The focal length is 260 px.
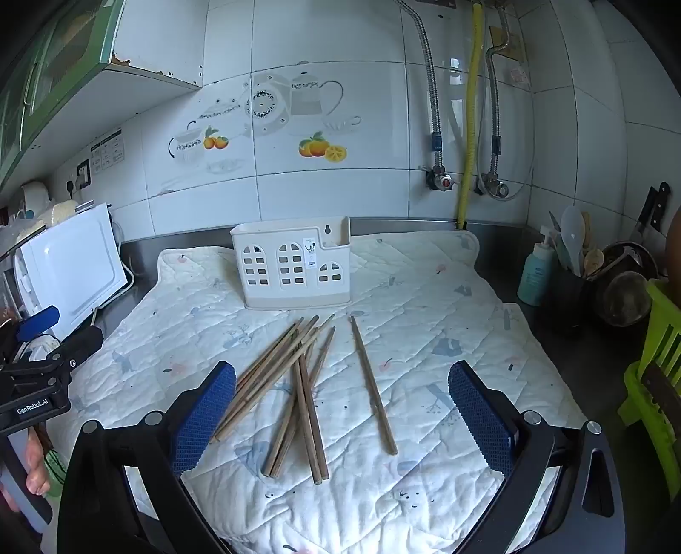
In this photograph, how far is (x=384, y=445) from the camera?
0.22 meters

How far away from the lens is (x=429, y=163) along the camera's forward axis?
0.49 m

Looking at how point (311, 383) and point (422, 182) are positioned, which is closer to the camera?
point (311, 383)

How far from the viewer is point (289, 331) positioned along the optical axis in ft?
1.25

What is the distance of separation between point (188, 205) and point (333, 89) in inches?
17.02

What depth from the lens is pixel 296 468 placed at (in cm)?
20.2

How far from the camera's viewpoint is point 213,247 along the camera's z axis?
561 millimetres

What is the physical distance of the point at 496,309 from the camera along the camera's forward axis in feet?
1.30

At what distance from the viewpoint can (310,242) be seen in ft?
1.30

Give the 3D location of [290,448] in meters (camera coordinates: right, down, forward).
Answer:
(-0.049, 0.156, 0.223)

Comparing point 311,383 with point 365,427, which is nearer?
point 365,427

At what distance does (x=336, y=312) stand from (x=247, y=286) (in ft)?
0.53

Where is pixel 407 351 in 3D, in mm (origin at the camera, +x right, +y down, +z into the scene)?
(92, 84, 342)

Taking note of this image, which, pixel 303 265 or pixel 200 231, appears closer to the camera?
pixel 303 265

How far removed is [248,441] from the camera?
0.23m

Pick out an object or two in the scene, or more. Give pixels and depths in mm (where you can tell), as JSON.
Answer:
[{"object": "cream utensil holder", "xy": [294, 268], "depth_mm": 418}, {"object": "quilted white mat", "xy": [426, 341], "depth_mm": 357}, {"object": "green rack", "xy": [656, 362]}, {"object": "soap bottle", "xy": [534, 276], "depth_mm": 409}]

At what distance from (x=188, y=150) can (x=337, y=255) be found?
45.3 cm

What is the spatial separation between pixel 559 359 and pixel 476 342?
0.15 meters
